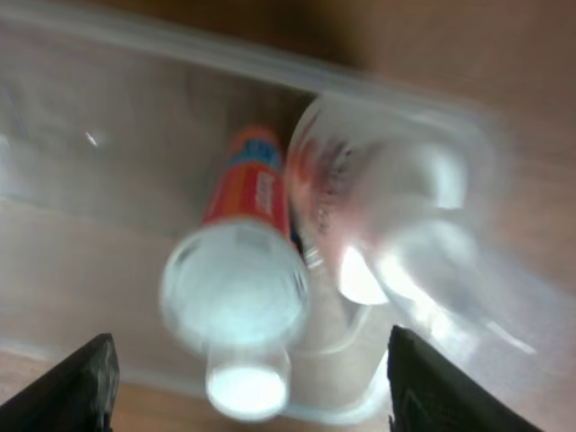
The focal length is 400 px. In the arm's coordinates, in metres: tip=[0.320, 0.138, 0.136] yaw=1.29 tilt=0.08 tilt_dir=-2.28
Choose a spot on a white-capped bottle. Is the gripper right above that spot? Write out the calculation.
White-capped bottle: at (234, 292)
Going straight down, the gripper lands at: (237, 342)
Offset right in the picture ≈ -0.001 m
Offset up in the picture ≈ 0.016 m
Picture right, in the arm's axes = (cos(yaw), sin(yaw)) = (cos(1.29), sin(1.29)) = (0.277, 0.961)
Picture up, in the arm's axes = (-sin(yaw), cos(yaw)) = (-0.961, 0.277)
Move = offset right × picture right + offset up × picture up = -0.001 × (0.277, 0.961) + 0.016 × (-0.961, 0.277) = (-0.016, 0.003) m
Target = tip + move = (0.320, 0.138) + (-0.016, 0.003) = (0.304, 0.141) m
Length of the move = √((-0.016)² + 0.003²) = 0.016 m
Lined up (within 0.02 m)? 0.016 < 0.02, so yes
